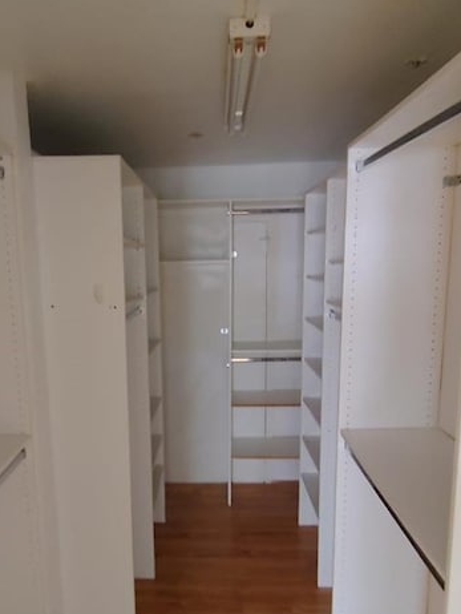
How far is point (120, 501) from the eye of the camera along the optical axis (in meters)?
2.03

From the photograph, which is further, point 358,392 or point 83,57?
point 358,392

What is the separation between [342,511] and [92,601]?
118 centimetres

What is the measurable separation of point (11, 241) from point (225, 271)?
219cm

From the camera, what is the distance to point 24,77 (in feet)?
5.99

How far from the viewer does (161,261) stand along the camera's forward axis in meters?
3.77

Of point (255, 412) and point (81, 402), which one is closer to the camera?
point (81, 402)

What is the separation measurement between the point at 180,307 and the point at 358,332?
2.05 meters

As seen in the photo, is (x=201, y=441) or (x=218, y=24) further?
(x=201, y=441)

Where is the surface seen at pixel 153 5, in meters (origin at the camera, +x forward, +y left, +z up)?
(1.37, 0.21, 0.79)

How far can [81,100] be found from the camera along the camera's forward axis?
6.98 feet

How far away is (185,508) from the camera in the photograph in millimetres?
3551

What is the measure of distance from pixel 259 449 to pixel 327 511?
4.26 feet

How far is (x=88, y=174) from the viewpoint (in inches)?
75.9

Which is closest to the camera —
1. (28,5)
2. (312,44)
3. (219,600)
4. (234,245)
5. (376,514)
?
(28,5)

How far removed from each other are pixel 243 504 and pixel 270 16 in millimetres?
3156

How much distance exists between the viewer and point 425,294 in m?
1.95

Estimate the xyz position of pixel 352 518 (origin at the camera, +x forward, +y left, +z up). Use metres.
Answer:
(1.99, -0.49, -0.87)

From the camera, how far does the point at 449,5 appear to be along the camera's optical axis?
1464mm

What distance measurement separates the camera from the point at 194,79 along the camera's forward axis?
1925 mm

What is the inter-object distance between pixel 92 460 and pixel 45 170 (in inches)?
47.2

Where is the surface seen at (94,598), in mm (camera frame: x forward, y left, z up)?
(2070, 611, -1318)

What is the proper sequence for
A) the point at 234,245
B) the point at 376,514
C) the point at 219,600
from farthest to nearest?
the point at 234,245 > the point at 219,600 > the point at 376,514
